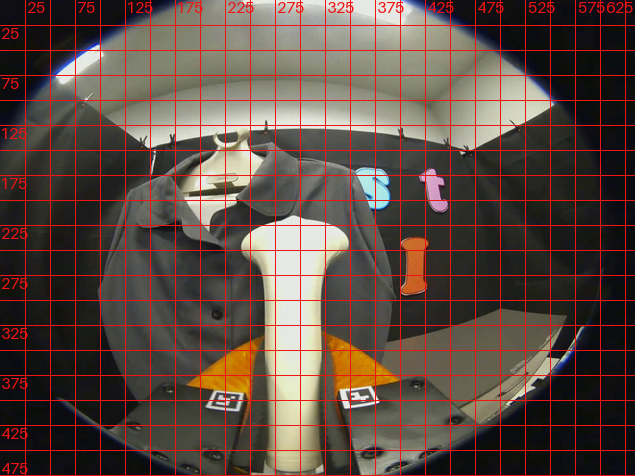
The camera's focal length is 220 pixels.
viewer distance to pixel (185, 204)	26.8 centimeters
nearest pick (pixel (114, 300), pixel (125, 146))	pixel (114, 300)
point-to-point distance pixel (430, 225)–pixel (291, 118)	137.5 centimeters
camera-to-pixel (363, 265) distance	27.6 centimeters
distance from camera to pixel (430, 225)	108.1 centimeters
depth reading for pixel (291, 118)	149.5 centimeters
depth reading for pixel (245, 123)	140.9 centimeters
